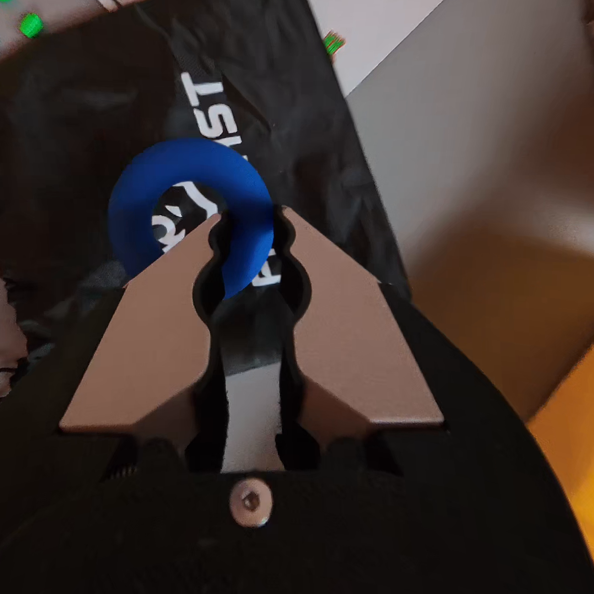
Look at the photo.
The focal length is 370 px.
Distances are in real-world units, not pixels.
[request] How far is the spot at pixel [209, 337] located from the spot at pixel [382, 156]?
[reply] approx. 162 mm
[request] Need depth of the spot at pixel [11, 127] from the camera.
[reply] approx. 161 mm
[request] How far away does the spot at pixel [382, 156] sit from the point where this was shot?
[reply] approx. 201 mm
[request] What's the range from the camera to the spot at pixel [403, 184]?
[reply] approx. 206 mm
[request] From the camera's point of view, is the spot at pixel [305, 269] or the spot at pixel [450, 450] farther away?
[reply] the spot at pixel [305, 269]
[request] In this picture, how far from the camera is the spot at pixel [209, 337]?
[reply] approx. 81 mm
[request] Along the viewing direction, how far away is the spot at pixel [531, 99]?
[reply] approx. 201 mm
